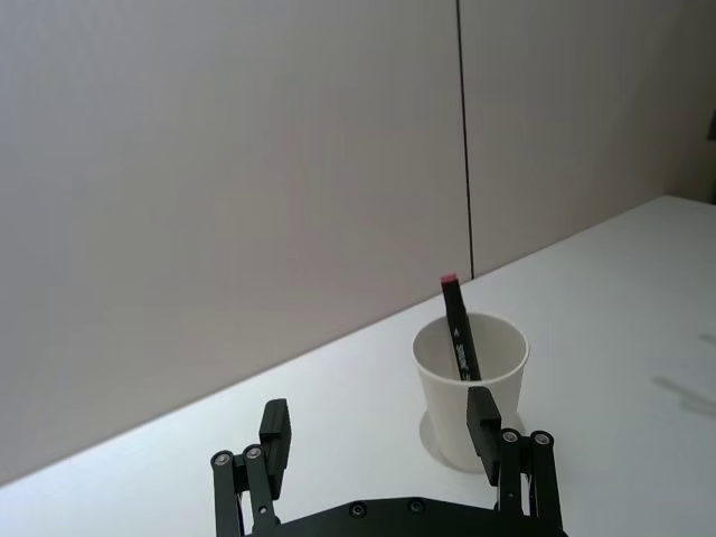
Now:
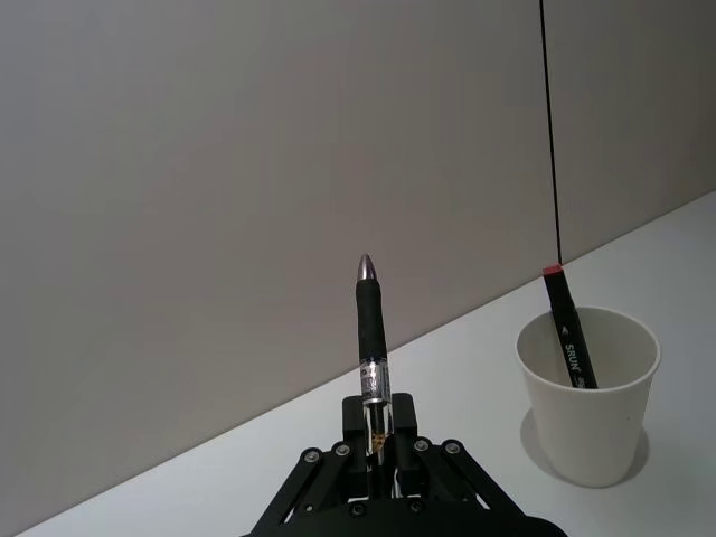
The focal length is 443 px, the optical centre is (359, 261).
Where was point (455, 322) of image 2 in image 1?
[374, 326]
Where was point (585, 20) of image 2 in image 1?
[500, 60]
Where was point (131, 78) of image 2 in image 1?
[61, 71]
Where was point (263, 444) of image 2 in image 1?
[178, 438]
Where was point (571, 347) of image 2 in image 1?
[460, 347]
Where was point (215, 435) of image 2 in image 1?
[130, 430]
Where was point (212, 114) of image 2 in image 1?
[143, 113]
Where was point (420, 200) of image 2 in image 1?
[344, 210]
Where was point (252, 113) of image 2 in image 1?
[184, 116]
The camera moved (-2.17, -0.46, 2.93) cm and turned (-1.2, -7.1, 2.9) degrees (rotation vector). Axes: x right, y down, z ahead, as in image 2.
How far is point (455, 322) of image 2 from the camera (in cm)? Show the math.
Same point in image 1: (374, 326)
Lens distortion: small
Without the rotation = (374, 326) rotated by (1.2, 7.1, -2.9) degrees = (432, 315)
Parallax in x = 432 - 455 = -23 px
Pixels from centre = 432 - 359 = 73 px
Depth = (focal length * move right - pixels from centre * move ahead) / parallax = (443 * (-2.17) - 73 * 2.93) / (-23) = (-961.31 - 213.89) / (-23) = -1175.2 / (-23) = 51.1 cm
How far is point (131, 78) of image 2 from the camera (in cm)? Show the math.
Same point in image 1: (61, 71)
Lens distortion: small
Without the rotation = (61, 71) rotated by (1.2, 7.1, -2.9) degrees = (124, 87)
Parallax in y = 87 - 78 = 9 px, too small to triangulate
Depth: about 33.5 cm
